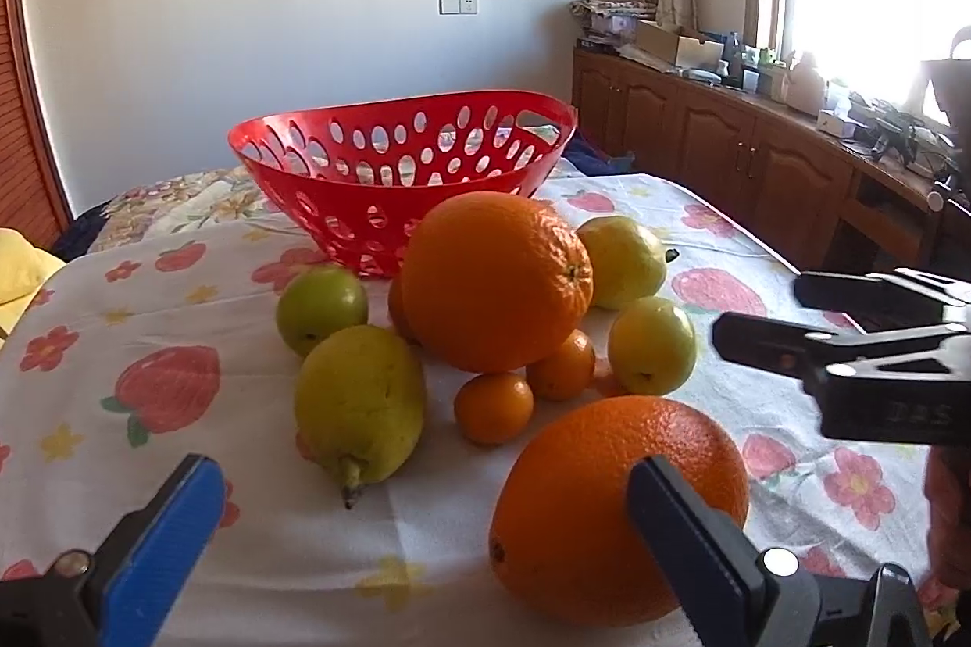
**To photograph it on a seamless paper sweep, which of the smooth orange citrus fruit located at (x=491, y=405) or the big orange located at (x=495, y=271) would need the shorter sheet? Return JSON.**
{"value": "the smooth orange citrus fruit"}

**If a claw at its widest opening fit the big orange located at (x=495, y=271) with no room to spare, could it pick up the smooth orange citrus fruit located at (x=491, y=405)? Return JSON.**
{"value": "yes"}

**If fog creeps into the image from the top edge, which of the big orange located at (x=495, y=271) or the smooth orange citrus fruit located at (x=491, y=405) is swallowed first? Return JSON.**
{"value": "the big orange"}

